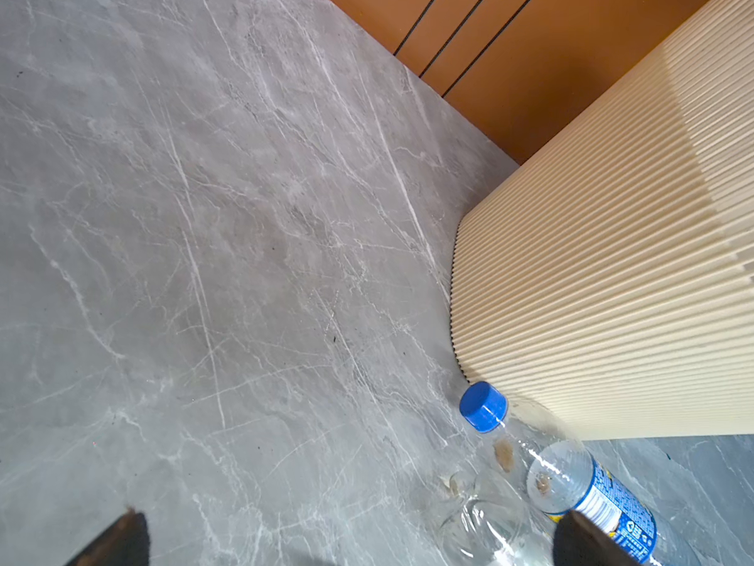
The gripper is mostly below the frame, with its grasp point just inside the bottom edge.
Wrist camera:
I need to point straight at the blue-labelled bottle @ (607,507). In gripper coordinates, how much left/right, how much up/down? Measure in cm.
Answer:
18.8 centimeters right and 17.9 centimeters down
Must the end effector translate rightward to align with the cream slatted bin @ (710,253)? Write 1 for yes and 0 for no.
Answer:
1
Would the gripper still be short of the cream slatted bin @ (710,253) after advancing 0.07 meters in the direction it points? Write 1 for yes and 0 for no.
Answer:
1
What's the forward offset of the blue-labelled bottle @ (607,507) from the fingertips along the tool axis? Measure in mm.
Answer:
~147 millimeters
